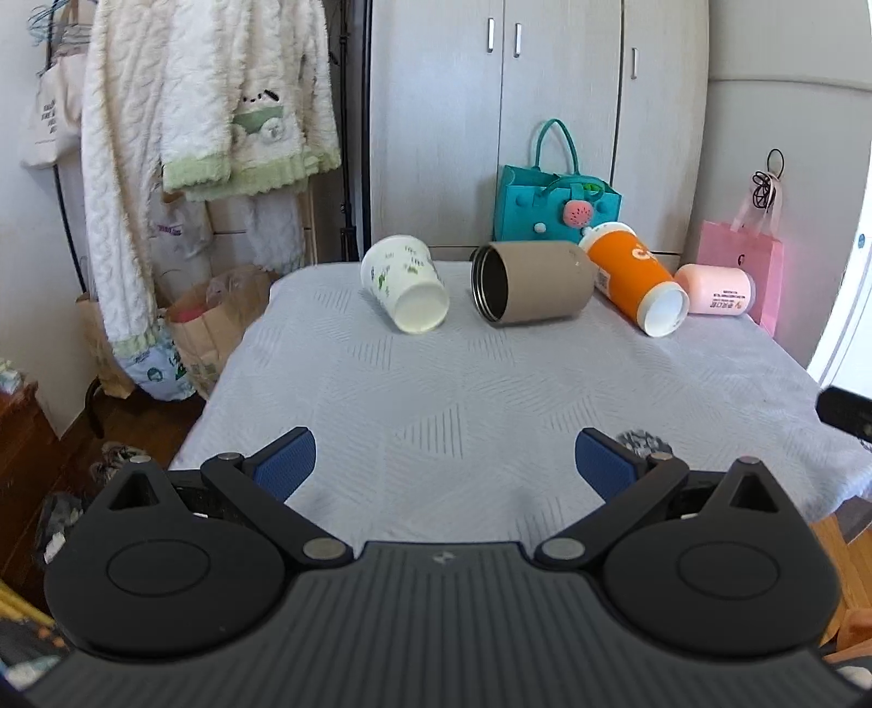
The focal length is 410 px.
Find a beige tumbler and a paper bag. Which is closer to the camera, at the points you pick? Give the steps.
Beige tumbler: pixel (522, 281), depth ≈ 34.1 cm
Paper bag: pixel (116, 382), depth ≈ 94.3 cm
Depths: 34.1 < 94.3
Closer: beige tumbler
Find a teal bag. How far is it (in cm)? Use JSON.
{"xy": [531, 197], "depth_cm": 86.4}
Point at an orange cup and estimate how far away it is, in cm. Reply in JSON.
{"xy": [631, 276], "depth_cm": 38.1}
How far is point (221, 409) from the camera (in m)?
0.256
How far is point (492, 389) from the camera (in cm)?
29.7
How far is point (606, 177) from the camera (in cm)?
104.5
